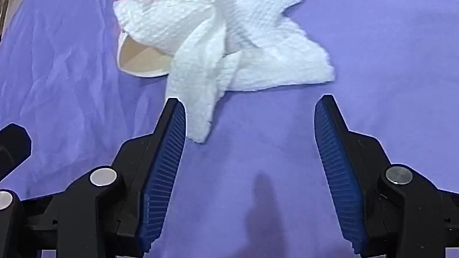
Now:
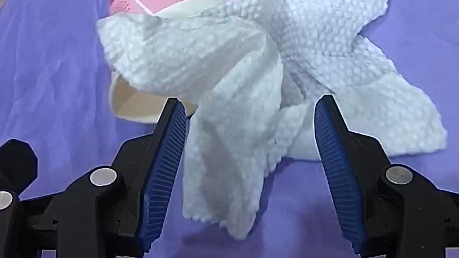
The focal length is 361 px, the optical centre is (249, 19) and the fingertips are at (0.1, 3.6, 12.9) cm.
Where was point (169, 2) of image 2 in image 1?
out of view
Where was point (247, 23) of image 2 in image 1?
[204, 2]
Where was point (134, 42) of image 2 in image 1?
[137, 13]
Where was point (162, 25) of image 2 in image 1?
[154, 3]
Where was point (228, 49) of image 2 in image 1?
[193, 17]
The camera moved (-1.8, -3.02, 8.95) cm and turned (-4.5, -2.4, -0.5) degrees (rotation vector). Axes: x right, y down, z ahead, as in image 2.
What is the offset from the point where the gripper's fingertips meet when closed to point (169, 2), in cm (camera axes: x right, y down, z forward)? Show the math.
Same point in image 1: out of view, so can't triangulate
Depth ≈ 16.0 cm
Right of the camera = (x - centre x) × depth / focal length = (169 - 249) × 16.0 / 361 = -3.5 cm
Down from the camera = (y - centre y) × depth / focal length = (2 - 19) × 16.0 / 361 = -0.8 cm
From the fingertips = (right, down, depth) - fingertips = (-3.5, -0.8, 16.0) - (0.1, 3.6, 12.9) = (-3.6, -4.4, 3.1) cm
Between the fingers? no
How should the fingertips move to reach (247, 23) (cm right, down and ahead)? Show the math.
Same point in image 1: (204, 2)
Lens distortion: small
With the camera's turn undone = (204, 2) rotated by (4.5, 2.4, 0.5) degrees = (219, -27)
Disparity in y = -27 - 23 = -50 px
Pixels from centre = -27 - 19 = -46 px
Depth = (focal length × move down - pixels from centre × move ahead) / disparity = (361 × (-3.02) - (-46) × 8.95) / (-50) = (-1090.22 - (-411.7)) / (-50) = -678.52 / (-50) = 13.6 cm
Right of the camera = (x - centre x) × depth / focal length = (247 - 249) × 13.6 / 361 = -0.1 cm
Down from the camera = (y - centre y) × depth / focal length = (23 - 19) × 13.6 / 361 = 0.2 cm
From the fingertips = (right, down, depth) - fingertips = (-0.1, 0.2, 13.6) - (0.1, 3.6, 12.9) = (-0.2, -3.4, 0.7) cm
Between the fingers? no
